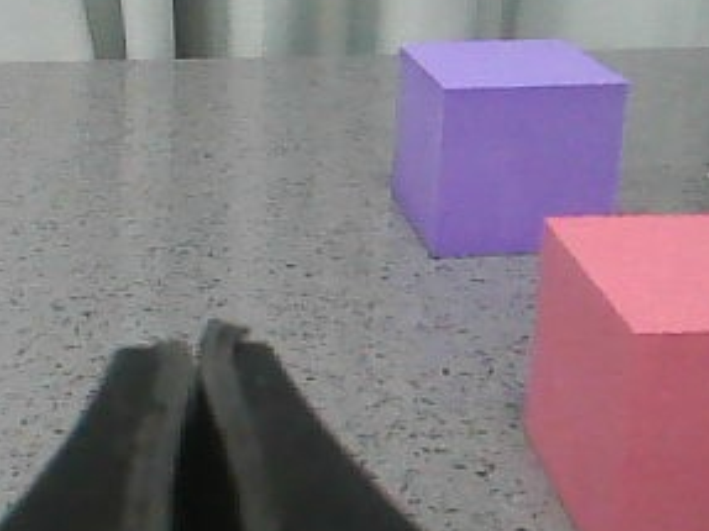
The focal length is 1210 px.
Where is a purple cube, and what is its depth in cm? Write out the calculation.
Pixel: (510, 124)
Edges: (396, 148), (621, 148)
Size in the image = 621 - 396 = 225 px
Actual size: about 7.9 cm
Distance = focal length * actual size / size in the image = 1210 * 7.9 / 225 = 42.5 cm
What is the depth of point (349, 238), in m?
0.423
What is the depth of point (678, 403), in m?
0.238
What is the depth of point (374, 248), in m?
0.416
